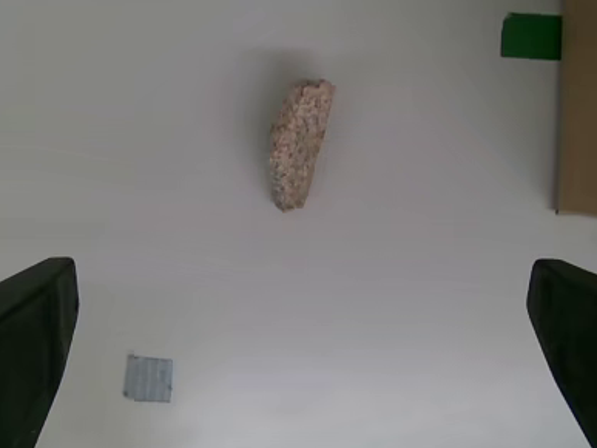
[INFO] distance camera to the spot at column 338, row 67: 32.8 cm
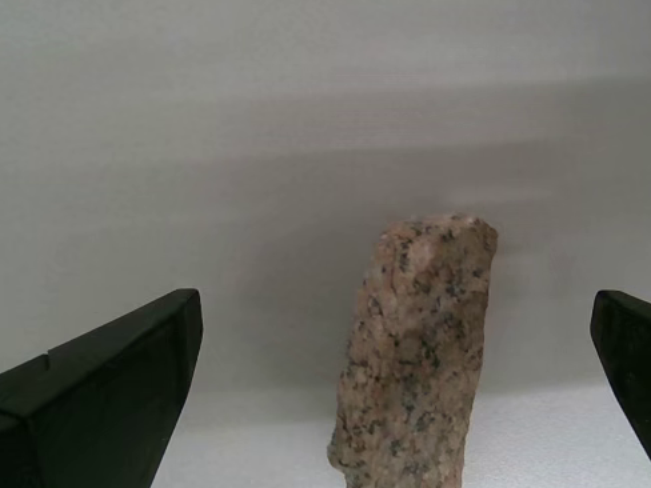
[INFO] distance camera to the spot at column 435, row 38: 12.6 cm
